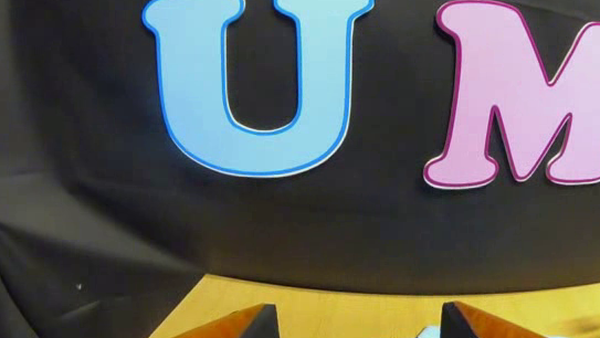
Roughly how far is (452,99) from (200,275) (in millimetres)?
676

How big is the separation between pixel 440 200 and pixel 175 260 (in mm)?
573

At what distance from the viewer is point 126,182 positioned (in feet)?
2.049

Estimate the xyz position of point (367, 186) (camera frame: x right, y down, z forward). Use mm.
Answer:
(104, 31, 541)

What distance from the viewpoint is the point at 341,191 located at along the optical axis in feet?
1.820

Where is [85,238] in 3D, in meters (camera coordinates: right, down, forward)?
(-0.478, 0.174, 0.662)

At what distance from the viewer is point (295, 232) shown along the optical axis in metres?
0.620

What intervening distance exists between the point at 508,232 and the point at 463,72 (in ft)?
1.106

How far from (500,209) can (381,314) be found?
33.3 cm

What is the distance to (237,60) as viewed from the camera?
0.477 metres

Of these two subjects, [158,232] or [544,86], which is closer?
[544,86]

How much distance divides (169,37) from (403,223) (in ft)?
1.652

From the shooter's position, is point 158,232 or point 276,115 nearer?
point 276,115

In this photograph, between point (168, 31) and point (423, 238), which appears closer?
point (168, 31)

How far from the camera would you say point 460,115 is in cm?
45.7

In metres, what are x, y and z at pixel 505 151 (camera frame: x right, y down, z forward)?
(0.308, -0.027, 0.467)

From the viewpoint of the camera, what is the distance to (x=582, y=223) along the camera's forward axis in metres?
0.500

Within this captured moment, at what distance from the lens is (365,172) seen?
1.741ft

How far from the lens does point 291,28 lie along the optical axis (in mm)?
443

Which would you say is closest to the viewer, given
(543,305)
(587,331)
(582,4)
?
(582,4)

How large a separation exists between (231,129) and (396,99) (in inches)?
9.70

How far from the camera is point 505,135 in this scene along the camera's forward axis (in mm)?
452

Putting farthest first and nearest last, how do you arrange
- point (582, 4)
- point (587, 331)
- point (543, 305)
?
point (543, 305)
point (587, 331)
point (582, 4)
